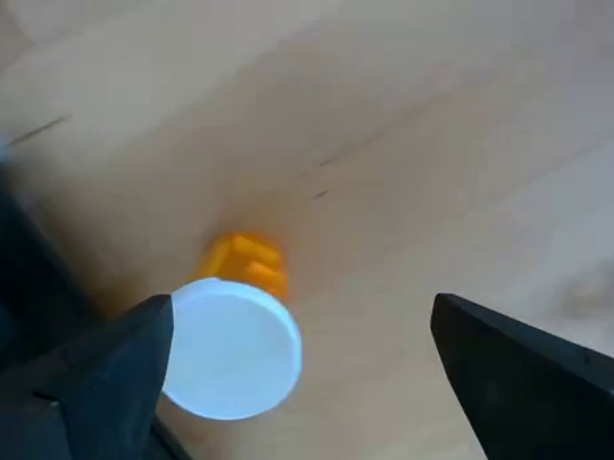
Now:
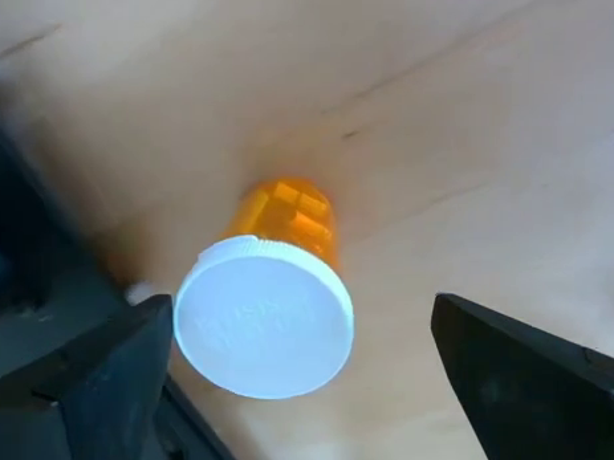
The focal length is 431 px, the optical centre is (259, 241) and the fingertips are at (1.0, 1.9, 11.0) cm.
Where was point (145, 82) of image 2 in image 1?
[141, 160]
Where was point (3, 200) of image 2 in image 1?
[16, 267]
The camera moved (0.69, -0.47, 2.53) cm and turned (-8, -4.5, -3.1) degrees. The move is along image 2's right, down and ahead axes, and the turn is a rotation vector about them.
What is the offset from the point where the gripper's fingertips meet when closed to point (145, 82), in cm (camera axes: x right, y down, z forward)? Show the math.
Match in image 1: (141, 160)
Lens distortion: small
With the camera's turn undone = (141, 160) rotated by (8, 4.5, 3.1) degrees = (179, 92)
Parallax in x = 179 - 145 = 34 px
Pixels from centre = 179 - 259 = -80 px
Depth = (focal length * move right - pixels from centre * move ahead) / parallax = (431 * 0.69 - (-80) * 2.53) / 34 = (297.39 - (-202.4)) / 34 = 499.79 / 34 = 14.7 cm
Right of the camera = (x - centre x) * depth / focal length = (145 - 259) * 14.7 / 431 = -3.9 cm
Down from the camera = (y - centre y) * depth / focal length = (82 - 241) * 14.7 / 431 = -5.4 cm
From the fingertips = (right, down, depth) - fingertips = (-3.9, -5.4, 14.7) - (1.0, 1.9, 11.0) = (-4.9, -7.3, 3.7) cm
Would closing now pinch that exact spot? no
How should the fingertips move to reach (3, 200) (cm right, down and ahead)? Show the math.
Match in image 1: (16, 267)
Lens distortion: small
With the camera's turn undone = (16, 267) rotated by (8, 4.5, 3.1) degrees = (59, 195)
Parallax in x = 59 - 3 = 56 px
Pixels from centre = 59 - 259 = -200 px
Depth = (focal length * move right - pixels from centre * move ahead) / parallax = (431 * 0.69 - (-200) * 2.53) / 56 = (297.39 - (-506)) / 56 = 803.39 / 56 = 14.3 cm
Right of the camera = (x - centre x) * depth / focal length = (3 - 259) * 14.3 / 431 = -8.5 cm
Down from the camera = (y - centre y) * depth / focal length = (200 - 241) * 14.3 / 431 = -1.4 cm
From the fingertips = (right, down, depth) - fingertips = (-8.5, -1.4, 14.3) - (1.0, 1.9, 11.0) = (-9.5, -3.3, 3.3) cm
Would closing now pinch that exact spot? no
